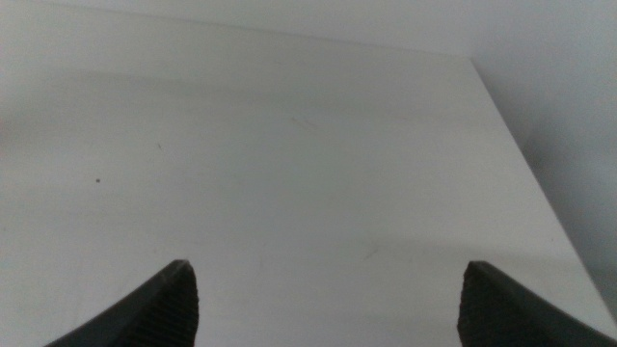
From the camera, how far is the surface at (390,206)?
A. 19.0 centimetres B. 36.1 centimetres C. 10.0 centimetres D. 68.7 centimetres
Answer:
B
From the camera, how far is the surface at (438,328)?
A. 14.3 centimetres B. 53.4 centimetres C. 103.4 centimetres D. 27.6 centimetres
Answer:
D
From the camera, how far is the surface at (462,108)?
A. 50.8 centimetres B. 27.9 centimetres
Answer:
A
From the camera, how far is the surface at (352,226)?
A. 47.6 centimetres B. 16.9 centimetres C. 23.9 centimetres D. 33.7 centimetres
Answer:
D
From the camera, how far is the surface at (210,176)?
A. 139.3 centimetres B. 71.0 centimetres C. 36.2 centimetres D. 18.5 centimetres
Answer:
C
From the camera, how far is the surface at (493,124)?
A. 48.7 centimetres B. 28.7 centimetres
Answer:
A
